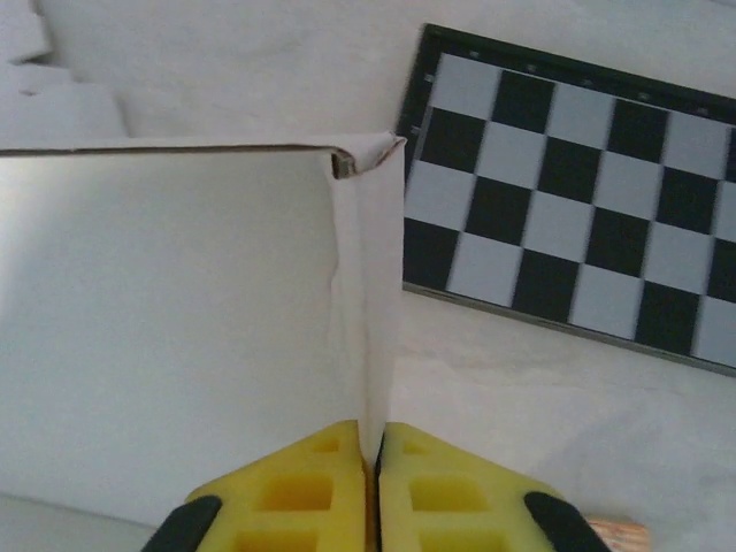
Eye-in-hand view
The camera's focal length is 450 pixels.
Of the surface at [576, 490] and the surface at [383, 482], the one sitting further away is the surface at [576, 490].
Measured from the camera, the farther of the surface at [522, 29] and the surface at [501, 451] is the surface at [522, 29].
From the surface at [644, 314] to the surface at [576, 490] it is 12.8cm.
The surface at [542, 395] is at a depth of 31.5cm.
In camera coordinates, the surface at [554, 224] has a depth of 29.1cm.
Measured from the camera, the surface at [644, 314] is 28.3cm away.
